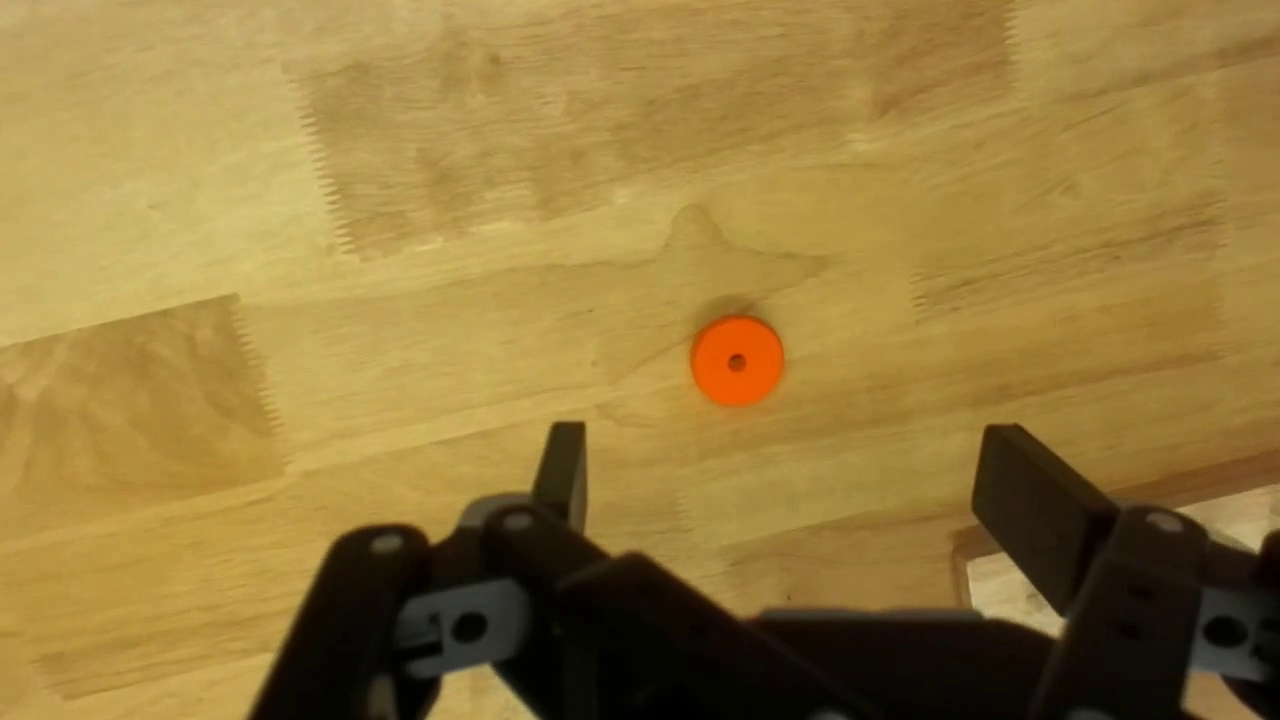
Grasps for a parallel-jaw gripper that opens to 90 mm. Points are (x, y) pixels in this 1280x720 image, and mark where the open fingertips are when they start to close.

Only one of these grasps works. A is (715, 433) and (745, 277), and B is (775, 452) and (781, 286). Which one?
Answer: A

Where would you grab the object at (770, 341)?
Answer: [[679, 402], [790, 307]]

